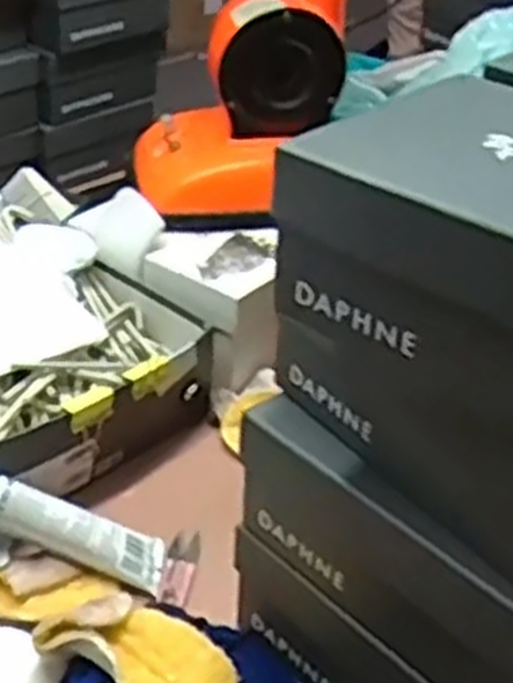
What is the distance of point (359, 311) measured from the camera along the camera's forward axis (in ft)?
1.633

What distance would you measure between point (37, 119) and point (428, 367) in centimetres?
85.4

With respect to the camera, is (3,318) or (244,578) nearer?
(244,578)

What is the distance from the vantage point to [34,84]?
1191mm

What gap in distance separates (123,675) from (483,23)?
827 mm

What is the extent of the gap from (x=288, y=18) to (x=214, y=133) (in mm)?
140

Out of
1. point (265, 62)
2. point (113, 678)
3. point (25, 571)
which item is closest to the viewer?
point (113, 678)

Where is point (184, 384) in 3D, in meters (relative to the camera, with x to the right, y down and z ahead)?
(-0.063, 0.038, 0.891)

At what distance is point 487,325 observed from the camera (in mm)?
440

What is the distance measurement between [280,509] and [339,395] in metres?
0.092

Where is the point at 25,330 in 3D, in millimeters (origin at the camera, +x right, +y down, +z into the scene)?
(-210, -10, 903)

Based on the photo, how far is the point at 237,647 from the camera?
2.335 ft

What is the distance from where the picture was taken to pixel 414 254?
45.0cm

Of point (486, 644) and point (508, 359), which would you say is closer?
point (508, 359)

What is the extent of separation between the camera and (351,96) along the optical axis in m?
1.242

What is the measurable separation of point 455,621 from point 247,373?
401 millimetres

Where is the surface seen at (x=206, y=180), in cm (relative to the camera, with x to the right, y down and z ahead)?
(-4.4, -14.0, 87.4)

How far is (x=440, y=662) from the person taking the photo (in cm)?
57.2

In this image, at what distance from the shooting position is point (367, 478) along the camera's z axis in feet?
1.883

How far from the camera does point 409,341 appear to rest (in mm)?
484

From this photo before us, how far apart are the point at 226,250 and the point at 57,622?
0.395 meters

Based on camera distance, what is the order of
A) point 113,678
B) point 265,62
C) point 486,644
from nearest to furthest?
point 486,644
point 113,678
point 265,62

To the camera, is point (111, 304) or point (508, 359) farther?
point (111, 304)
